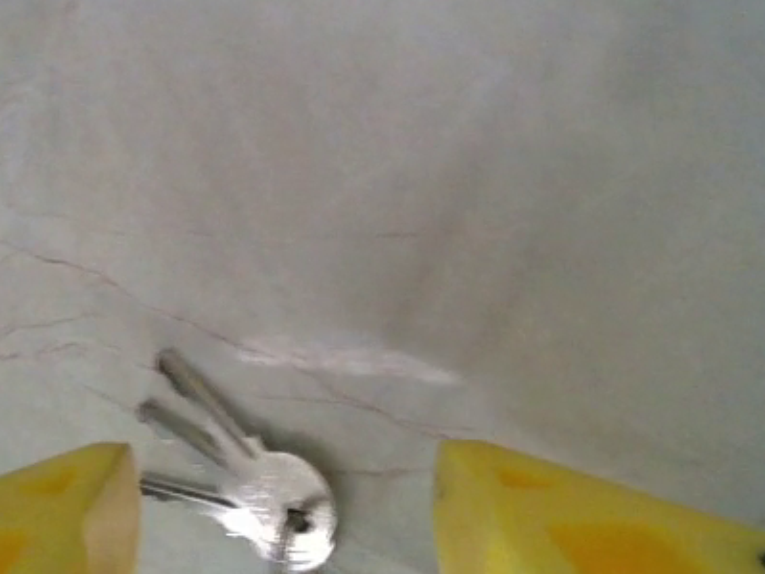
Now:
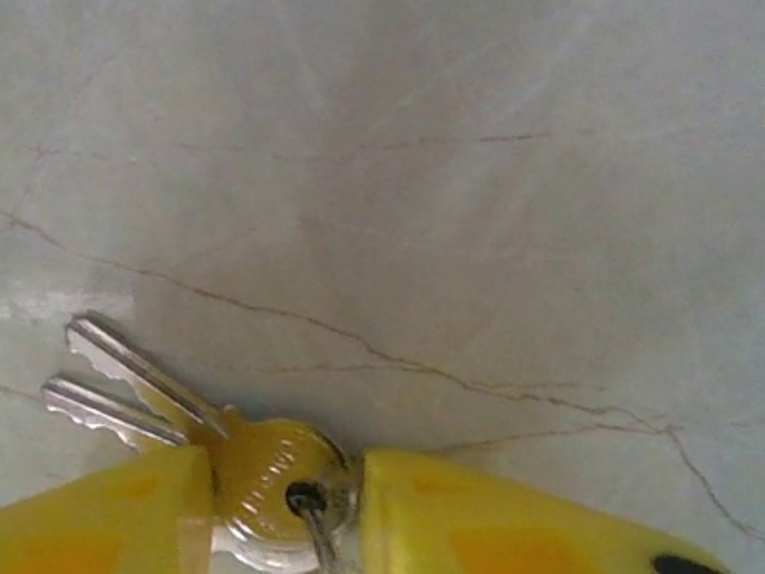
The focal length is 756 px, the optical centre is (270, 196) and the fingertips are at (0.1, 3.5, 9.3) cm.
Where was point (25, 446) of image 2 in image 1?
[119, 439]
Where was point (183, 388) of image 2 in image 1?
[227, 414]
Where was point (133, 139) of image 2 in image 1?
[166, 227]
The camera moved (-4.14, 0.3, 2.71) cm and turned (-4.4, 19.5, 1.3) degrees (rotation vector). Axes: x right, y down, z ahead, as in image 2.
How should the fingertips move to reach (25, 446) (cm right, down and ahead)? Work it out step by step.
Match in image 1: (119, 439)
Lens distortion: small
Corrected for the turn = (119, 439) rotated by (4.4, -19.5, -1.3) degrees = (-167, 411)
Shift in x = -167 - 25 = -192 px
Pixels from centre = -167 - 270 = -437 px
Depth = (focal length * move right - pixels from centre * move ahead) / shift = (756 * (-4.14) - (-437) * 2.71) / (-192) = (-3129.84 - (-1184.27)) / (-192) = -1945.57 / (-192) = 10.1 cm
Right of the camera = (x - centre x) * depth / focal length = (25 - 270) * 10.1 / 756 = -3.3 cm
Down from the camera = (y - centre y) * depth / focal length = (446 - 196) * 10.1 / 756 = 3.3 cm
From the fingertips = (right, down, depth) - fingertips = (-3.3, 3.3, 10.1) - (0.1, 3.5, 9.3) = (-3.4, -0.2, 0.8) cm
Between the fingers? maybe
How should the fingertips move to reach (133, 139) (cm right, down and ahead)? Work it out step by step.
Match in image 1: (166, 227)
Lens distortion: small
Corrected for the turn = (166, 227) rotated by (4.4, -19.5, -1.3) degrees = (-121, 174)
Shift in x = -121 - 133 = -254 px
Pixels from centre = -121 - 270 = -391 px
Depth = (focal length * move right - pixels from centre * move ahead) / shift = (756 * (-4.14) - (-391) * 2.71) / (-254) = (-3129.84 - (-1059.61)) / (-254) = -2070.23 / (-254) = 8.2 cm
Right of the camera = (x - centre x) * depth / focal length = (133 - 270) * 8.2 / 756 = -1.5 cm
Down from the camera = (y - centre y) * depth / focal length = (139 - 196) * 8.2 / 756 = -0.6 cm
From the fingertips = (right, down, depth) - fingertips = (-1.5, -0.6, 8.2) - (0.1, 3.5, 9.3) = (-1.6, -4.1, -1.1) cm
Between the fingers? no
